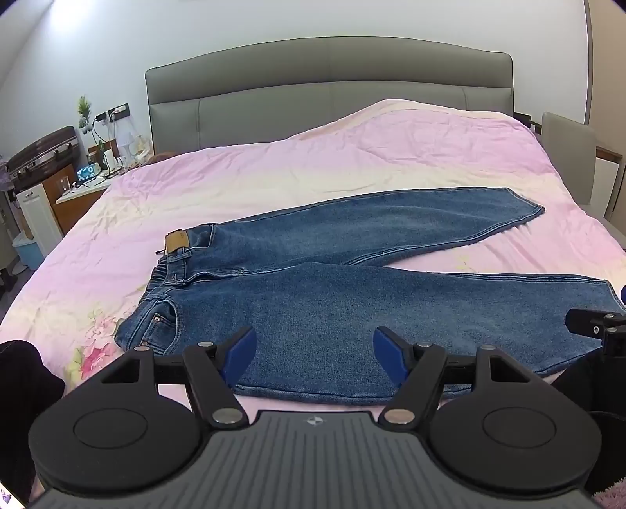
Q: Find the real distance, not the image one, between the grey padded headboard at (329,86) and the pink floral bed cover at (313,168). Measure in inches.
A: 22.1 inches
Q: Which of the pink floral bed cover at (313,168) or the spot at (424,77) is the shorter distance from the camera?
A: the pink floral bed cover at (313,168)
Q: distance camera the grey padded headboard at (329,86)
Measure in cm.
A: 110.1 centimeters
